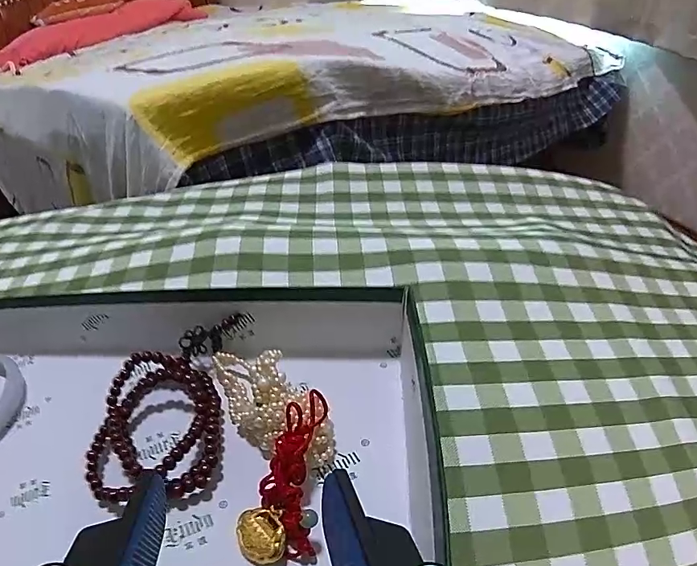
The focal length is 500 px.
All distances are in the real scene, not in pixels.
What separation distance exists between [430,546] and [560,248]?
233 millimetres

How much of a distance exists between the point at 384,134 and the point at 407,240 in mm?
419

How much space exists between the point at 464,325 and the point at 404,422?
0.247ft

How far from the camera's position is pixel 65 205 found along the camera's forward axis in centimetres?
70.8

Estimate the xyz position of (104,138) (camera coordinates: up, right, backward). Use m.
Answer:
(0.173, -0.263, -0.496)

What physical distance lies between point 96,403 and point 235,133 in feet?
1.291

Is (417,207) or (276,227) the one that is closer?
(276,227)

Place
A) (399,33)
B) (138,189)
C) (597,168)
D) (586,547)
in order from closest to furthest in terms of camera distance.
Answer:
1. (586,547)
2. (138,189)
3. (399,33)
4. (597,168)

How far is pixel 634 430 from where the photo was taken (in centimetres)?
19.4

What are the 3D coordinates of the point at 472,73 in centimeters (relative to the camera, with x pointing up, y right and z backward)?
(37.9, 23.6, -82.5)

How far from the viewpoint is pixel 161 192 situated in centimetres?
42.7

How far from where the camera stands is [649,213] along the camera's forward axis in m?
0.424

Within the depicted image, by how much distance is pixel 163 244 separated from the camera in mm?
304

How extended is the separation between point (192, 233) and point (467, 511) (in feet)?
0.767

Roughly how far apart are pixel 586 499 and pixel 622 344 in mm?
107

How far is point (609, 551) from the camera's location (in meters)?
0.147

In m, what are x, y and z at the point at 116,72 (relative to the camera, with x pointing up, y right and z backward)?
(0.322, -0.317, -0.623)

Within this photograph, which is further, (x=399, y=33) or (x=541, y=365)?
(x=399, y=33)

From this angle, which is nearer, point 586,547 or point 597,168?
point 586,547

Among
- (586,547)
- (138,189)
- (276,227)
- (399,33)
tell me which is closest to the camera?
(586,547)

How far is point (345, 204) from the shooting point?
39.4 centimetres

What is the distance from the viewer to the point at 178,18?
74.02 inches

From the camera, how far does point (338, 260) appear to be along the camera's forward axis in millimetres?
287
